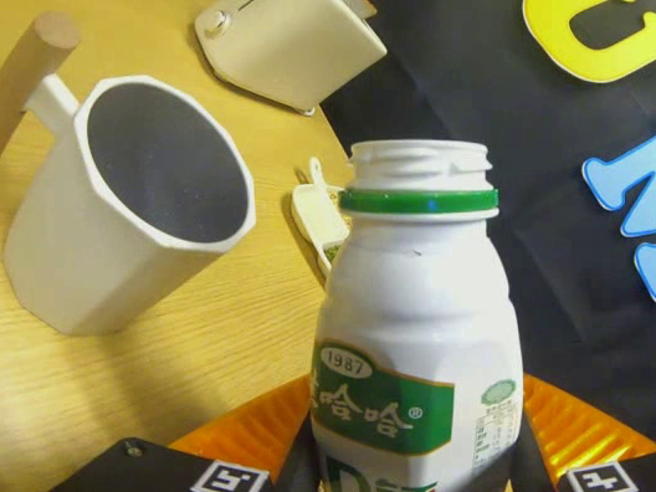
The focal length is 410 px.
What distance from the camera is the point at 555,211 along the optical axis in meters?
0.64

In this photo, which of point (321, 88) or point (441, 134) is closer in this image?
point (321, 88)

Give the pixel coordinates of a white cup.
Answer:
(128, 205)

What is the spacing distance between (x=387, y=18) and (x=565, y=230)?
59.0 cm

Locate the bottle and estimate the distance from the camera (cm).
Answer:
(415, 373), 8.3 cm

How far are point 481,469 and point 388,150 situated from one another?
0.324ft

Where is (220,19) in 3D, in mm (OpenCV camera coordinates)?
(-133, -274, 371)

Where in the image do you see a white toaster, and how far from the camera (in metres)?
(288,31), 0.368 metres

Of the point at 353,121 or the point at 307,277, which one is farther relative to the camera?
the point at 353,121

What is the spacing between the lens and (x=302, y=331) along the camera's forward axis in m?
0.32

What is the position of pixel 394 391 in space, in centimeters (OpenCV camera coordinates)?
(1.3, 3.7, 8.5)

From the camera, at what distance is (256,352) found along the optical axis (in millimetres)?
264

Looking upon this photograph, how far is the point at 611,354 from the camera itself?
63.0 centimetres

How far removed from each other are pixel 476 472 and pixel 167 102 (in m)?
0.17

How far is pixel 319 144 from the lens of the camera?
1.919 feet

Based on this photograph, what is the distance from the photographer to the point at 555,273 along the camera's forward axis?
25.73 inches

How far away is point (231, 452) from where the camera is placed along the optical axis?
95 mm

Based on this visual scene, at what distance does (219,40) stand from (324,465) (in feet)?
1.45

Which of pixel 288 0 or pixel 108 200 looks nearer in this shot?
pixel 108 200

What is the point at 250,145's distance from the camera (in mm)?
423
